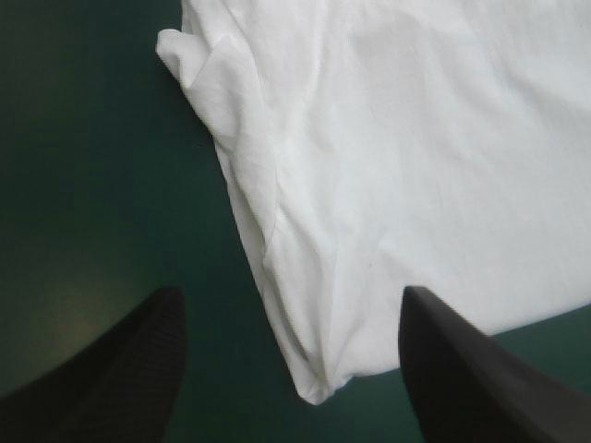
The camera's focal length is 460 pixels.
How far must the end effector move forward until its tips are level with the cloth located at (401, 138)?
Options: 10.5 centimeters | 20.8 centimeters
=> 20.8 centimeters
Relative to the gripper, how far over to the left or right is the cloth located at (401, 138)?
Options: right by 7.6 centimeters | left by 7.6 centimeters
=> right by 7.6 centimeters
